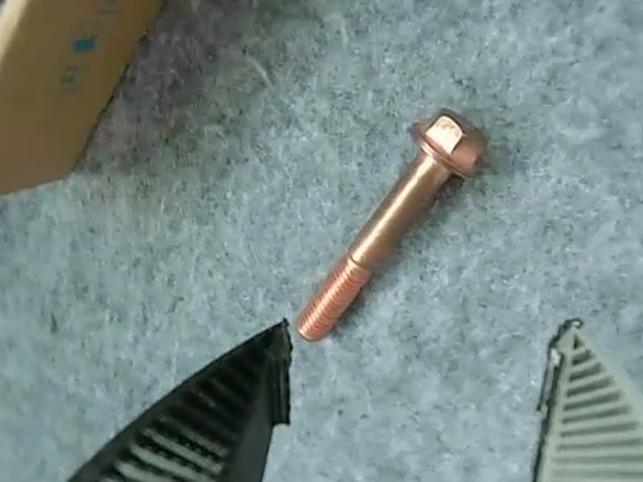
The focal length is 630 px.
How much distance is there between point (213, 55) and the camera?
0.584ft

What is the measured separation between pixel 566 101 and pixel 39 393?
195mm

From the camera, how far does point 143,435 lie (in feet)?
0.312

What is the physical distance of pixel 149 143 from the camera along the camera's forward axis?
0.190 m

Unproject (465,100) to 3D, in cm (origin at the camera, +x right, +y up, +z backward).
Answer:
(3.7, 3.6, -16.4)

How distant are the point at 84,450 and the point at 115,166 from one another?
0.344 ft

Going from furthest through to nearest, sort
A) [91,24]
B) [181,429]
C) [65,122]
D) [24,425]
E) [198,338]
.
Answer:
[24,425]
[198,338]
[65,122]
[91,24]
[181,429]

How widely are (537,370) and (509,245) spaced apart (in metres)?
0.037

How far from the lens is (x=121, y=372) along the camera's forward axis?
0.214 meters

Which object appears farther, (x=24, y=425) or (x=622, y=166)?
(x=24, y=425)

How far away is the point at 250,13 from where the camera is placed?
17.2 centimetres

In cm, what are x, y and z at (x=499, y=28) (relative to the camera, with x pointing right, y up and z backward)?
(4.4, 5.3, -15.8)

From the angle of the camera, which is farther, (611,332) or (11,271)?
(11,271)

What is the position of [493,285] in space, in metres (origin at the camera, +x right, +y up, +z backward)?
(0.047, -0.012, -0.174)

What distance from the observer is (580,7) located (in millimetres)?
152

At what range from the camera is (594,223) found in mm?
163

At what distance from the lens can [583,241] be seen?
0.165 metres

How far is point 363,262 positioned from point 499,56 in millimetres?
64

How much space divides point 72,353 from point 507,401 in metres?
0.143

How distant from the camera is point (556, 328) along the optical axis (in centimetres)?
17.2

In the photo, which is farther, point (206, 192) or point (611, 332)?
point (206, 192)

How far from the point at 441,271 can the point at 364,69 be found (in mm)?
59

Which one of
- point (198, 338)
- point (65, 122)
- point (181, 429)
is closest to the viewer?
point (181, 429)
